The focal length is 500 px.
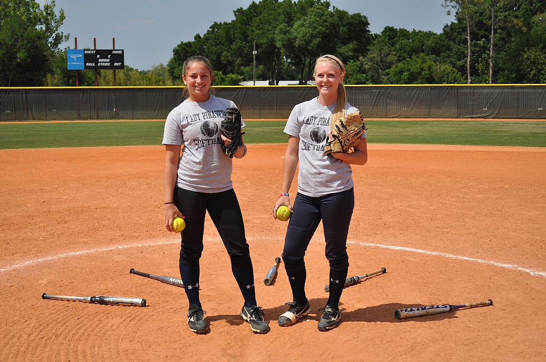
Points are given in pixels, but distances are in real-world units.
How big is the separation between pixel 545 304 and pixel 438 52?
2149 inches

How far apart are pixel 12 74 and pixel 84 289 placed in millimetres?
52251

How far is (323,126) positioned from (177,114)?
1.07m

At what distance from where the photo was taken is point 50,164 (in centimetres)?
1209

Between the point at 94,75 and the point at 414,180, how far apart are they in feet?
163

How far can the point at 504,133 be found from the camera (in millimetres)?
20438

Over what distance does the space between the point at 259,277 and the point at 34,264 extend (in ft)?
8.03

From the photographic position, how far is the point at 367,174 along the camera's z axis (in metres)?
10.6

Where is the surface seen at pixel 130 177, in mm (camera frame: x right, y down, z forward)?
(-2929, -66, 10219)

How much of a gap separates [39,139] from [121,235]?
14.5 meters

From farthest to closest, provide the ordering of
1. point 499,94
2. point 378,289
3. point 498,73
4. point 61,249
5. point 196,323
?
1. point 498,73
2. point 499,94
3. point 61,249
4. point 378,289
5. point 196,323

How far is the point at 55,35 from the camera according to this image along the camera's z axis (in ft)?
196

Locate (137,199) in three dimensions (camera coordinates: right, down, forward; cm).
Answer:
(-229, 31, 837)

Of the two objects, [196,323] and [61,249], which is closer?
[196,323]

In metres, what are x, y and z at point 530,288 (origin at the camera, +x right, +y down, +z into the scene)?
(2.34, 0.98, 4.50)

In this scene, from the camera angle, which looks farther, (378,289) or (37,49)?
(37,49)

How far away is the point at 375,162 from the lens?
12453mm

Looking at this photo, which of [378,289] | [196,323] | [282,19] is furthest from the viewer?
[282,19]

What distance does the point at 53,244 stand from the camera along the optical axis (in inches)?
236

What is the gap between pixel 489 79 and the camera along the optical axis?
4650 cm

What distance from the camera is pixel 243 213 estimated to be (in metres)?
7.48

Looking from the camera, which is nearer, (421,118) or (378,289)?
(378,289)

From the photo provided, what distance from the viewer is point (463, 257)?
215 inches
